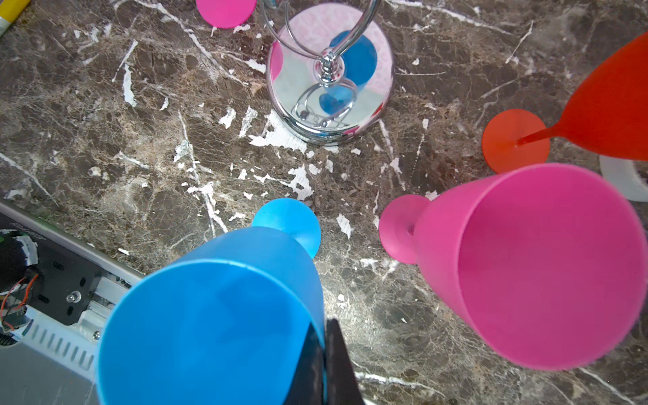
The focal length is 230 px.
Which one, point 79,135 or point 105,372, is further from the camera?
point 79,135

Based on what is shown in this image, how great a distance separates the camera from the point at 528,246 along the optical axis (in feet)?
0.466

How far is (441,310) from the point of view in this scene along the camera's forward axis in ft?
0.858

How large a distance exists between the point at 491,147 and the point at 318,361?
0.954 feet

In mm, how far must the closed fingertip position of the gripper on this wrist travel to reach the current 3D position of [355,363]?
214

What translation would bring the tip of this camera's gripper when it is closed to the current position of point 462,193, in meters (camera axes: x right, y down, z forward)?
(0.074, -0.055, 0.023)

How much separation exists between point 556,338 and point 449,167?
186 mm

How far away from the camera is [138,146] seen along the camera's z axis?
0.908ft

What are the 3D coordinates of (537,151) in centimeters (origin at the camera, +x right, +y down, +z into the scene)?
(24.3, -5.5, 25.6)

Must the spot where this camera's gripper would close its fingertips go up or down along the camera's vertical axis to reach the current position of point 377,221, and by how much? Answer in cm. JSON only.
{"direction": "up", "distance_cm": 3.0}

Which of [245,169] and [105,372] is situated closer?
[105,372]

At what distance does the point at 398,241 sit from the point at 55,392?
0.443m

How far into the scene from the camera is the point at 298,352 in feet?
0.374

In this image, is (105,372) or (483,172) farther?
(483,172)

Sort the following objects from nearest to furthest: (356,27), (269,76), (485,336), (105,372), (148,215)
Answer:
1. (105,372)
2. (485,336)
3. (356,27)
4. (269,76)
5. (148,215)

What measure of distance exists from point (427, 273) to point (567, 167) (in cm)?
7.7

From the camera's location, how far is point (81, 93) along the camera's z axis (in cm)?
28.0

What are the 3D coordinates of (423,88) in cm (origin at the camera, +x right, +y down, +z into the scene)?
(11.8, -12.5, 26.5)

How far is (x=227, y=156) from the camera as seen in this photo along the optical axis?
273 mm

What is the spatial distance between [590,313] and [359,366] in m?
0.219

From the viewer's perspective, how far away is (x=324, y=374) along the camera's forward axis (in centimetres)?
6.9

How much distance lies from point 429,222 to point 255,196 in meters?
0.198

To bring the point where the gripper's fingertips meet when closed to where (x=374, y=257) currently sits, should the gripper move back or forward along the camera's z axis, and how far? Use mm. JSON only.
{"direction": "forward", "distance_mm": 170}

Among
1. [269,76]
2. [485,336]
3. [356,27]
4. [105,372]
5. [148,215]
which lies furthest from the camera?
[148,215]

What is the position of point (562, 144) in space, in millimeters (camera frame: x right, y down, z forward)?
(274, -63, 258)

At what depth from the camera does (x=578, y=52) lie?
0.259 meters

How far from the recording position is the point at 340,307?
0.265 m
